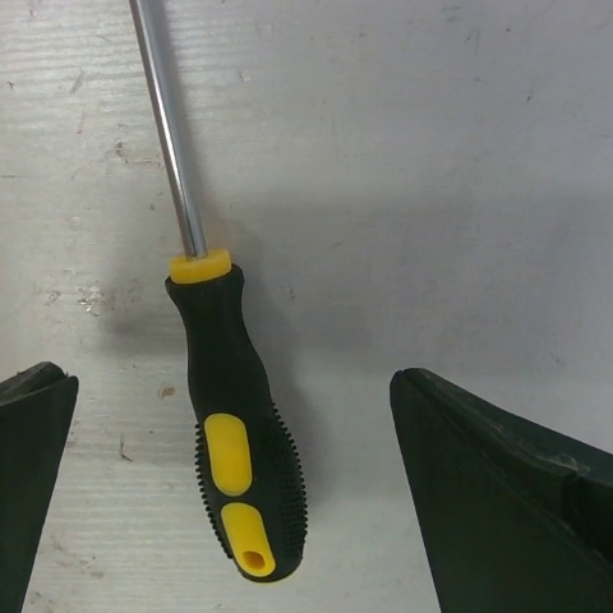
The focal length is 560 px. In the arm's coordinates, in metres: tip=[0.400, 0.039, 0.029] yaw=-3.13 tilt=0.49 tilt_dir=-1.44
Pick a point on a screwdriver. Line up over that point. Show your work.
Screwdriver: pixel (247, 452)
Spot straight below the gripper: (229, 373)
Error right in the picture ≈ 0.005 m
Error up in the picture ≈ -0.020 m
Picture right, in the arm's axes = (cos(yaw), sin(yaw)) = (cos(-3.13), sin(-3.13)) = (-1.000, -0.012)
Picture up, in the arm's axes = (-sin(yaw), cos(yaw)) = (0.012, -1.000)
Move = error right × picture right + error up × picture up = 0.005 × (-1.000, -0.012) + (-0.020) × (0.012, -1.000) = (-0.005, 0.020) m
Target = tip + move = (0.400, 0.039) + (-0.005, 0.020) = (0.395, 0.059) m
Distance to move = √((-0.005)² + 0.020²) = 0.021 m
Lined up before moving (within 0.02 m)? 0.021 ≥ 0.02, so no
